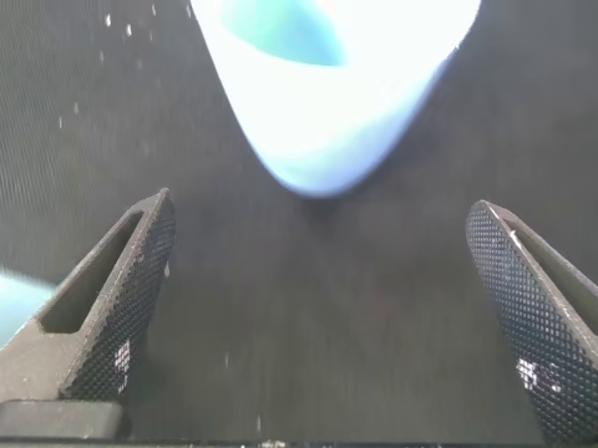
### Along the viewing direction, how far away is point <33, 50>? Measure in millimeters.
225

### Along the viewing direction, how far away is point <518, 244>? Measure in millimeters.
103

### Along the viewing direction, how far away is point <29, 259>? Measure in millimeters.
185

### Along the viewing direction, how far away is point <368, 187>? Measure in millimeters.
198

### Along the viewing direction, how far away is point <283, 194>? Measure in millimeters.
197

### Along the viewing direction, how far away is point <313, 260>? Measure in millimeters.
186

